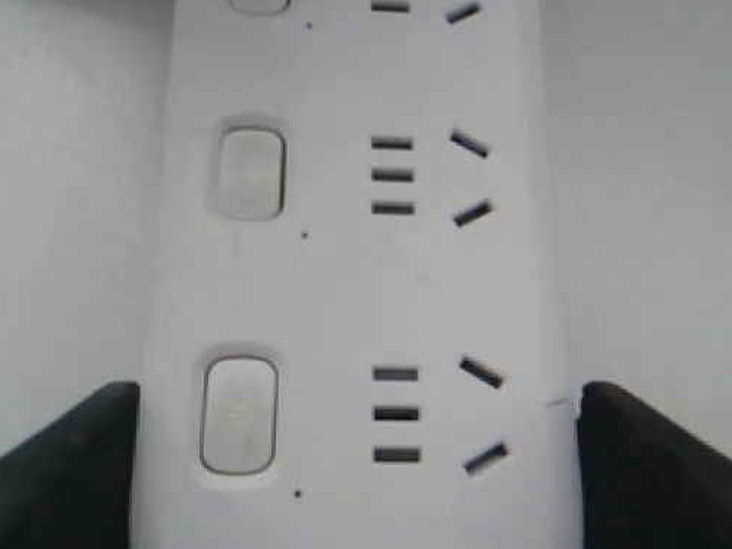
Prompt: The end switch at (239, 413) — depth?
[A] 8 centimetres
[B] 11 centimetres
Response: B

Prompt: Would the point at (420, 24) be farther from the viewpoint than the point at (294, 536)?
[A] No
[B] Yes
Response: B

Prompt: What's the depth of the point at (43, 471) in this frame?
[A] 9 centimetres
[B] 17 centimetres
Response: A

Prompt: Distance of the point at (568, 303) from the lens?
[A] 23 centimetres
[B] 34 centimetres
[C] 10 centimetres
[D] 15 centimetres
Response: D

